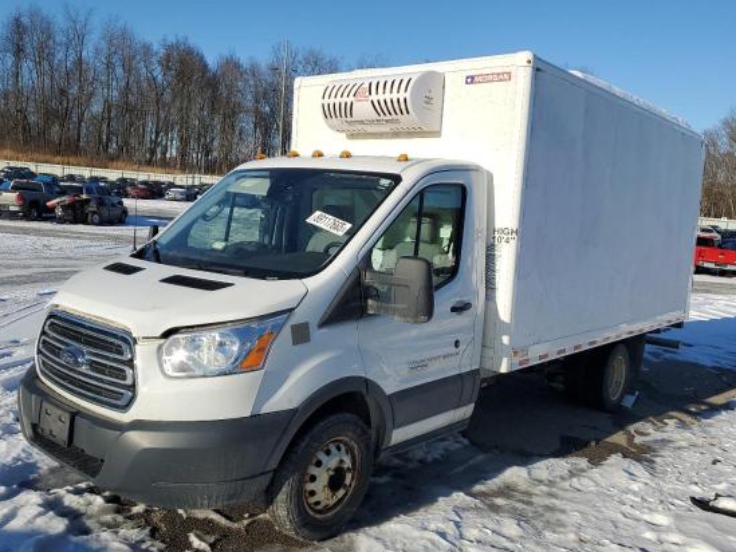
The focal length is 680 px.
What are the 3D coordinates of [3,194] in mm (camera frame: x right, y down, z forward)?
(-14427, -3210, 27177)

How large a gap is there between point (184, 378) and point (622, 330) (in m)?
5.06

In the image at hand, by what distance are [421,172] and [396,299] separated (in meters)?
1.03

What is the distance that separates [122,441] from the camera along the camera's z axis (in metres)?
3.43

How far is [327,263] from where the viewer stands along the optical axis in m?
3.98

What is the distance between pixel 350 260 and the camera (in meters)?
3.99

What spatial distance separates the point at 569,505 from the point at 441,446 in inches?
53.1

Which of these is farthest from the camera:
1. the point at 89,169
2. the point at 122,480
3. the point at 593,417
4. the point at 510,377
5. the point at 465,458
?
the point at 89,169

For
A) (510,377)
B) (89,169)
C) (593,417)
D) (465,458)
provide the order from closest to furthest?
(465,458)
(593,417)
(510,377)
(89,169)

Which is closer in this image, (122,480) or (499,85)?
(122,480)

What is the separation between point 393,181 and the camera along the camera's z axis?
4.48 meters

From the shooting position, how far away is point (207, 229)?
4745mm

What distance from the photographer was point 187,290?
12.3ft

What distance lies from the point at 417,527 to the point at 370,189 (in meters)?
2.20

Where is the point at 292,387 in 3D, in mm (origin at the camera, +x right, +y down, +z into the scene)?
(-401, 598, 3650)

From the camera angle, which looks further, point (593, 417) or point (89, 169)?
point (89, 169)

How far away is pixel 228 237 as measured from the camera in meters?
4.59

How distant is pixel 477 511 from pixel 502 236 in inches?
76.7

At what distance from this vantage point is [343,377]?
3.93 meters

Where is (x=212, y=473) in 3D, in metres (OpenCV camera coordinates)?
(-0.78, 1.00, 3.45)

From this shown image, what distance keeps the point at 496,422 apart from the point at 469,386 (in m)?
2.11

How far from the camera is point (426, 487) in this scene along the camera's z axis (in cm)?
509

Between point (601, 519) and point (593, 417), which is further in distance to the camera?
point (593, 417)
